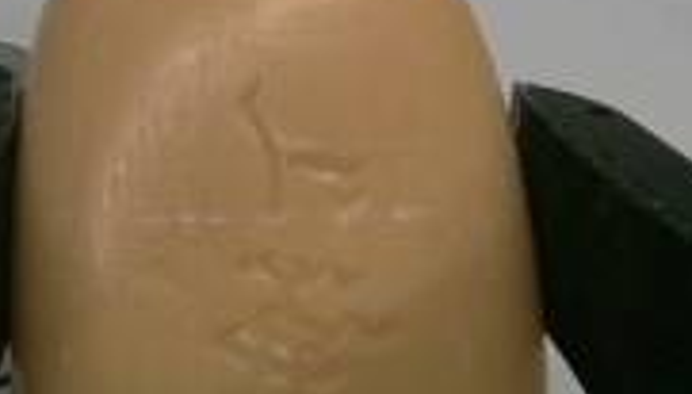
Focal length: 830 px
### Tell me the distance from the viewpoint to point 670,319. In mm, please. Return JSON.
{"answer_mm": 79}

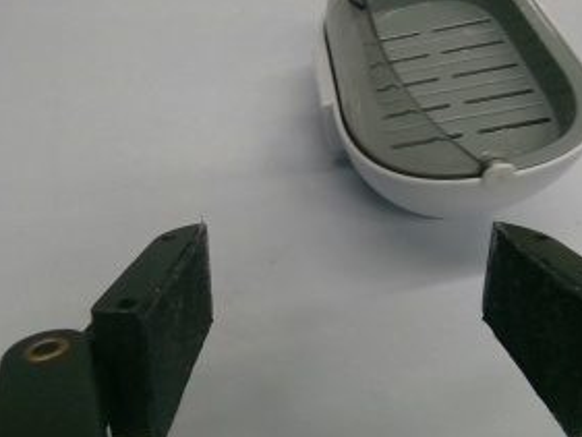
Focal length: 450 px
### Tell me the distance from the viewpoint to point 409,328. In mm, please. Return JSON.
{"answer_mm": 152}

